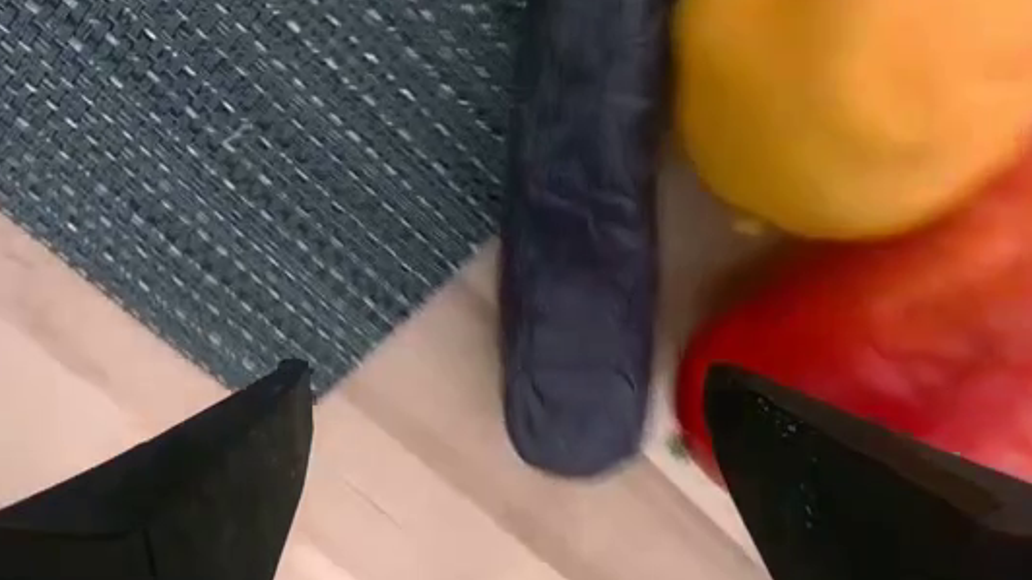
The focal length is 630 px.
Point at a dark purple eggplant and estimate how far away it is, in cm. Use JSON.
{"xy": [590, 111], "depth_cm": 11.1}
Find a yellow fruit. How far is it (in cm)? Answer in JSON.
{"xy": [879, 39], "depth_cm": 8.4}
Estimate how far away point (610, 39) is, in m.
0.108
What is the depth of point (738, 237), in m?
0.146
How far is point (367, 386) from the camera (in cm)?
16.5
